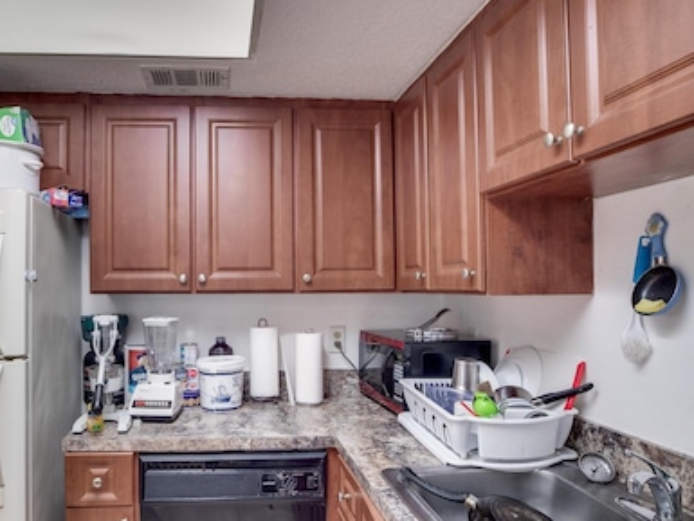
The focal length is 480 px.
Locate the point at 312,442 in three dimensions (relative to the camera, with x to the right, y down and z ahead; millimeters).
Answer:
(-124, 611, 1566)

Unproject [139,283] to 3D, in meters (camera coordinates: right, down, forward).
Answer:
(-0.84, 0.09, 1.80)

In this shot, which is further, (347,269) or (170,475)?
(347,269)

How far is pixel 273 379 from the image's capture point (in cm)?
200

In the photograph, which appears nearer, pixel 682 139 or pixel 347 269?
pixel 682 139

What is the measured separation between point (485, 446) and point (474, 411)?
9 cm

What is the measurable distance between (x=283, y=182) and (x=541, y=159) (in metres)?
1.04

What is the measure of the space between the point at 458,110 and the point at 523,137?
1.27 ft

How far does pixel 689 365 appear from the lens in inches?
49.3

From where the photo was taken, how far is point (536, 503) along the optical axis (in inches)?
53.9

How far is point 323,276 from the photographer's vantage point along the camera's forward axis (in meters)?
2.02

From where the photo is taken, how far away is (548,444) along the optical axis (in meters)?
1.41

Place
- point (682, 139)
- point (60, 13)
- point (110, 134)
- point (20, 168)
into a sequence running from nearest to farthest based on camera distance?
1. point (682, 139)
2. point (60, 13)
3. point (20, 168)
4. point (110, 134)

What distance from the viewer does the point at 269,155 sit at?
198 cm

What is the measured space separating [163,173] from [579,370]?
1594 millimetres

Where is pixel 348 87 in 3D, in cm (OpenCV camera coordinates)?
(-2, -68, 197)

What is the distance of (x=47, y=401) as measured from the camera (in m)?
1.42

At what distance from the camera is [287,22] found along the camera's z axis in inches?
57.5

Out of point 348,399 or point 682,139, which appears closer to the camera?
point 682,139

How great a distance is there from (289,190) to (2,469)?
141 cm

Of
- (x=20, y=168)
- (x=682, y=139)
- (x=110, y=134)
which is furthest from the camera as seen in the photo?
(x=110, y=134)

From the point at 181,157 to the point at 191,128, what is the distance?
126mm

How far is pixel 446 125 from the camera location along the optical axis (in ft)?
5.61
